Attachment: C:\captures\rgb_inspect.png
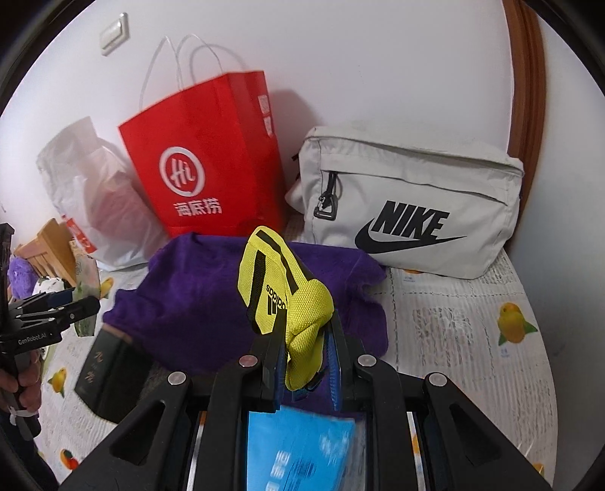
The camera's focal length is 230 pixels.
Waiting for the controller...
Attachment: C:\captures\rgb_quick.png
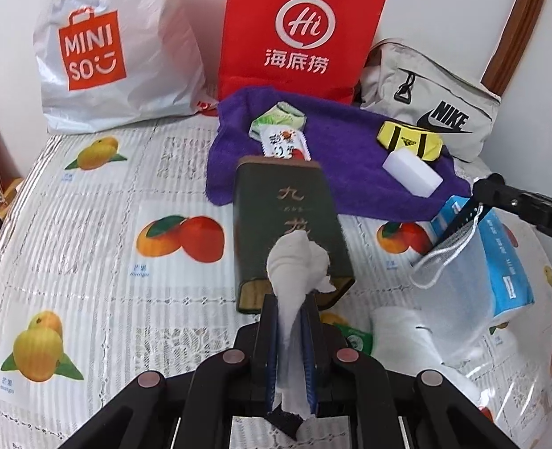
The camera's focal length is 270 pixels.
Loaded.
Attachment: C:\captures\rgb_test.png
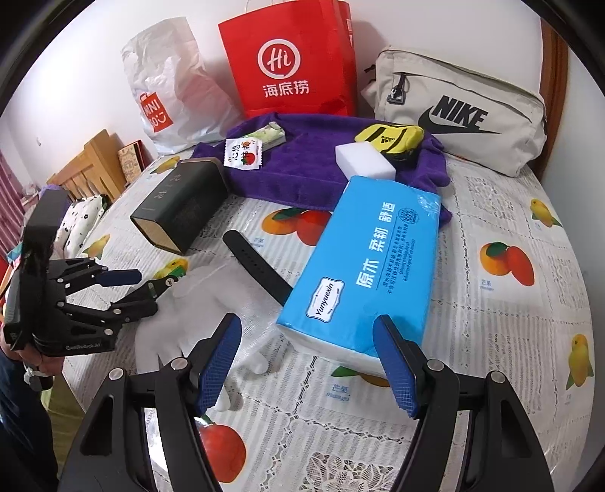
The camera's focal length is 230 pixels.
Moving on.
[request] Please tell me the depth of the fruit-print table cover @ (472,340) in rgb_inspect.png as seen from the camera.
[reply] 21.4 cm.
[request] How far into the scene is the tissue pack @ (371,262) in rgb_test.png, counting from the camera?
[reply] 14.5 cm.
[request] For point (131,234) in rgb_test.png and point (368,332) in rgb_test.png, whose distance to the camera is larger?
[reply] Point (131,234) in rgb_test.png.
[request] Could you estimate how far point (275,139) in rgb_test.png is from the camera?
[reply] 36.1 cm.
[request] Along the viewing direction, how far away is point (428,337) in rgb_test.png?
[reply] 16.3 cm.
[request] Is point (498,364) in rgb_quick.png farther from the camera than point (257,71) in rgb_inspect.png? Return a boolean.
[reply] False
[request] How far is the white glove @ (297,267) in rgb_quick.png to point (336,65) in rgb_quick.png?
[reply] 37.0 cm.
